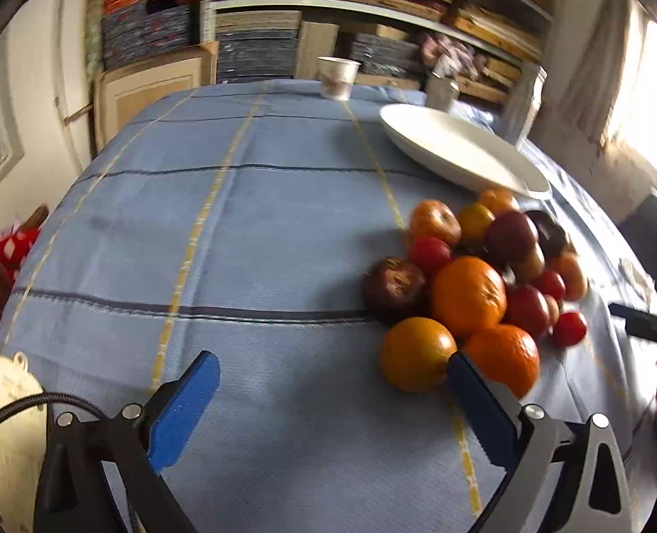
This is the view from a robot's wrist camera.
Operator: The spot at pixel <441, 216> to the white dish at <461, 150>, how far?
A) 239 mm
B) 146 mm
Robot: A) 239 mm
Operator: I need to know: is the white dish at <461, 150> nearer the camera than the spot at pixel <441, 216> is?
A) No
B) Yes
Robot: A) No
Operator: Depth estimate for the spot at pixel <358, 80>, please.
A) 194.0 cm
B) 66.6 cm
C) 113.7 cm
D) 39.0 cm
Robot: C) 113.7 cm
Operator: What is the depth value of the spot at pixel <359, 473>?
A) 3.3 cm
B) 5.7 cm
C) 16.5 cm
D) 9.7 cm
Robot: D) 9.7 cm
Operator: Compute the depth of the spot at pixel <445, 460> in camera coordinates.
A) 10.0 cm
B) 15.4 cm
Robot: A) 10.0 cm
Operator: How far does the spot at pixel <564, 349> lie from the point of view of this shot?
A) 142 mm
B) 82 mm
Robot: A) 142 mm
